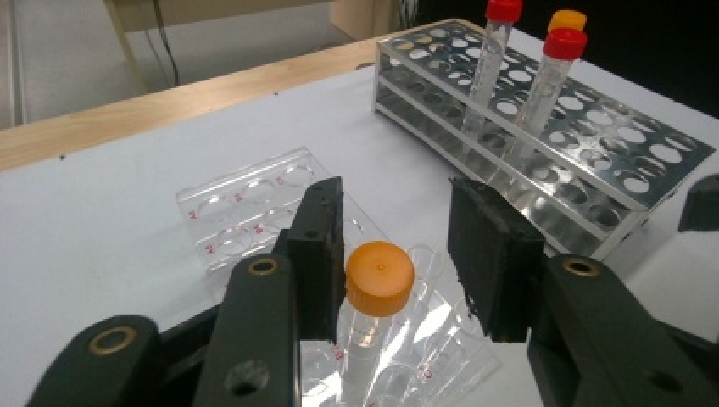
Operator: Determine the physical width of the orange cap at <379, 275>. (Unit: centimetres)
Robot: ~2 cm
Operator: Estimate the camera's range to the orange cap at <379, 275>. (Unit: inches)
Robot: ~4 in
